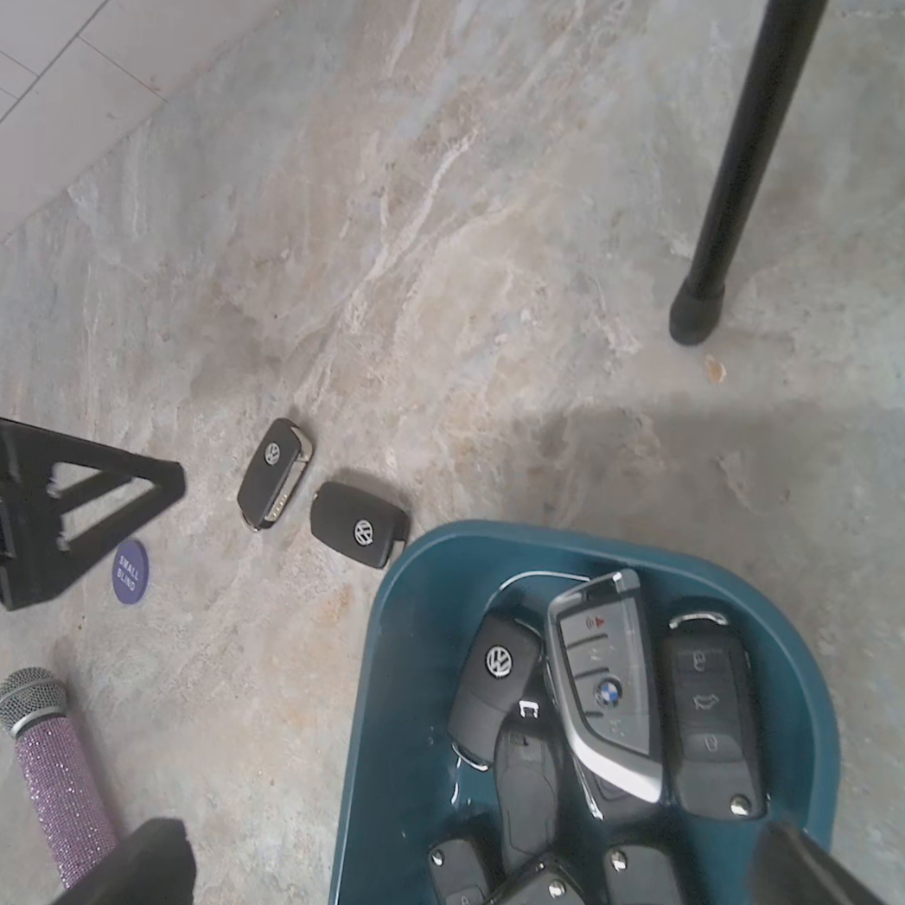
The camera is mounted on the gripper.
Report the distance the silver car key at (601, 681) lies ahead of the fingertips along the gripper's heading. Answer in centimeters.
Close to 11.0 centimeters.
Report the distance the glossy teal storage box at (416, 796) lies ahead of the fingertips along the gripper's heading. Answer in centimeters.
Close to 12.8 centimeters.
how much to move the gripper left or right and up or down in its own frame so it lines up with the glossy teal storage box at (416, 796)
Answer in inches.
Shift 0.9 inches left and 5.8 inches down.
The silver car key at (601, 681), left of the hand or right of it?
Right, that's it.
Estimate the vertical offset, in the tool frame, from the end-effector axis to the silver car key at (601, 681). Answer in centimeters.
It's 6.6 centimeters down.
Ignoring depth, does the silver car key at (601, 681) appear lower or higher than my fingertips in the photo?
In the photo, the silver car key at (601, 681) appears higher than the fingertips.
